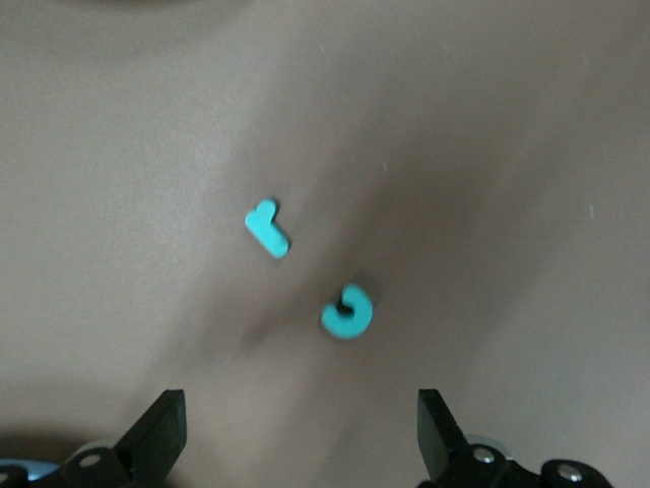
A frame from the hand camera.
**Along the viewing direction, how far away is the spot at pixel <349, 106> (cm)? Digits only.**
18.5

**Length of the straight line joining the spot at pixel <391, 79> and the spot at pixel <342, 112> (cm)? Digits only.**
2.8

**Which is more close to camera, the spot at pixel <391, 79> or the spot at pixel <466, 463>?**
spot at pixel <466, 463>

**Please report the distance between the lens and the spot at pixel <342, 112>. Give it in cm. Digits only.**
18.6

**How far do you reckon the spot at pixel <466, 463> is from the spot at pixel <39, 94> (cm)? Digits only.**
21.7

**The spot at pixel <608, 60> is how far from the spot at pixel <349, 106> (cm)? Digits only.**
13.0

